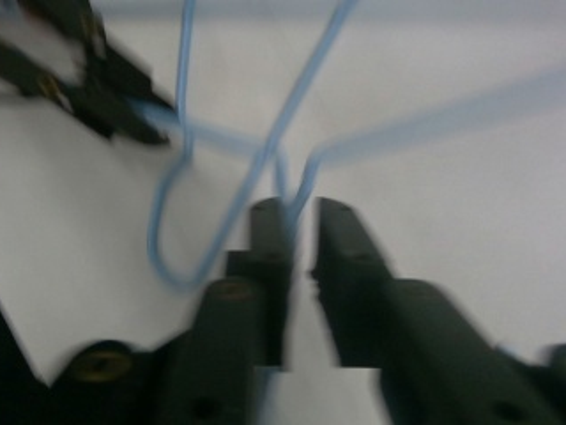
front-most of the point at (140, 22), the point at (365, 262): the point at (365, 262)
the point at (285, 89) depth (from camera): 0.188 m
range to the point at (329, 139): 0.188 m
